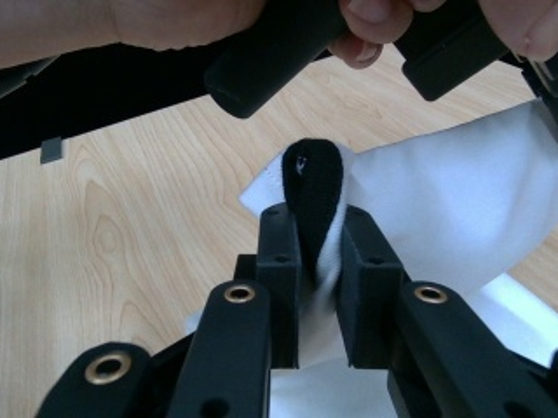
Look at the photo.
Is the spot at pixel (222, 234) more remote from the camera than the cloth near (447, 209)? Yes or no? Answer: Yes
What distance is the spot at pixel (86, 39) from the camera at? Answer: 8.6 cm
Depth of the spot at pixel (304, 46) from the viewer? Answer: 12.1 cm
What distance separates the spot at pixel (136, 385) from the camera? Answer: 5.2 cm
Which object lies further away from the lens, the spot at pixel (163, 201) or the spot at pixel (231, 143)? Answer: The spot at pixel (231, 143)
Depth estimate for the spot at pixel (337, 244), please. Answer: 9.6 cm
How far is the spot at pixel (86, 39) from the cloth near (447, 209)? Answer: 12.6 cm
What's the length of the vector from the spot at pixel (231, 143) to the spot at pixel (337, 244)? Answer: 29.8 cm
